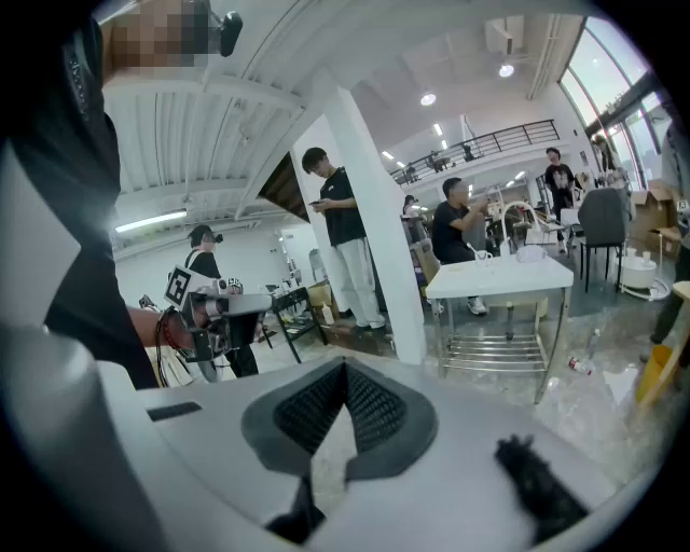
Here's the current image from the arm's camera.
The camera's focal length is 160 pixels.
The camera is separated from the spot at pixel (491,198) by 1.05 meters.
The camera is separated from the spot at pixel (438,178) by 4.89 meters.
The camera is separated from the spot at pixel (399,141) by 4.89 meters.
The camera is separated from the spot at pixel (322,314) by 2.12 meters.
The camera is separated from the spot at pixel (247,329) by 0.24 meters.
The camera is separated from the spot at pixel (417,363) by 1.30 meters.
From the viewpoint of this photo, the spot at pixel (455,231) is 1.33 meters away.
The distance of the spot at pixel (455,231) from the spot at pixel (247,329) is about 1.69 meters.
